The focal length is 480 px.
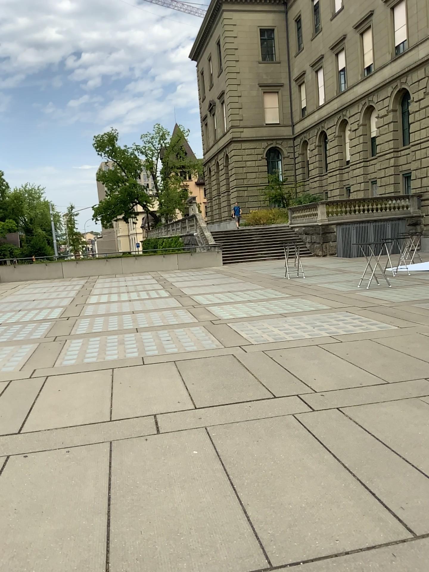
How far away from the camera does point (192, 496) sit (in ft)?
9.17

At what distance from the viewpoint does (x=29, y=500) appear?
286 centimetres

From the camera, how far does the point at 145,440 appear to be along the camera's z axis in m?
3.61

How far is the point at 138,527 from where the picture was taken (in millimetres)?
2529

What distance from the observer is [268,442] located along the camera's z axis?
3.45 meters

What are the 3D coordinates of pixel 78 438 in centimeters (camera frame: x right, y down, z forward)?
(-108, 120, 373)

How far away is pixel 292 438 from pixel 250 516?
40.1 inches

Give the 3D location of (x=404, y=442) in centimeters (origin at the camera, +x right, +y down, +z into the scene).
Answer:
(132, 111, 333)

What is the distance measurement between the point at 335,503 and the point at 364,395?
70.2 inches

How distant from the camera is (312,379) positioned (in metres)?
4.77

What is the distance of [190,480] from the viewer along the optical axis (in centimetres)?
297

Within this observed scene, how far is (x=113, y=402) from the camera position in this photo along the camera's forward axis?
14.6ft

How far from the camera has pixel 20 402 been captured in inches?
179

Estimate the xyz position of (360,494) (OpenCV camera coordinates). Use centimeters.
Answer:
(82, 120, 271)
